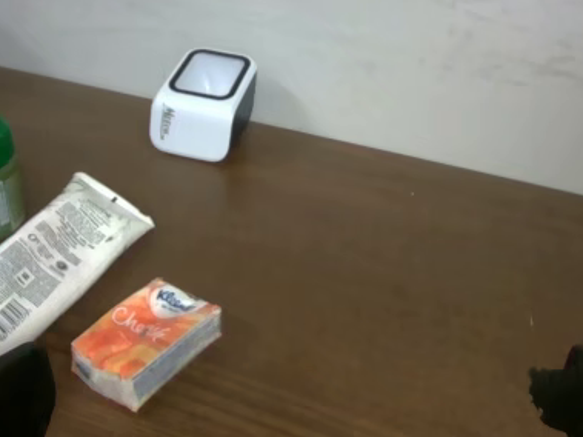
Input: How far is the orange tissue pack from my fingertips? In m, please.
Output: 0.215m.
